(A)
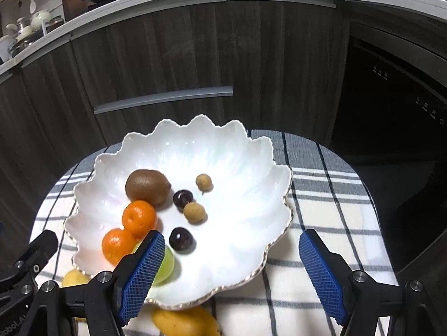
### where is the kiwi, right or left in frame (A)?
left

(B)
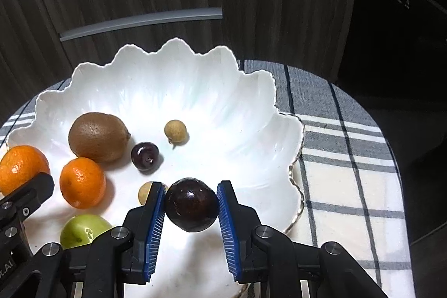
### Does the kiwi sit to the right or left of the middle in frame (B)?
left

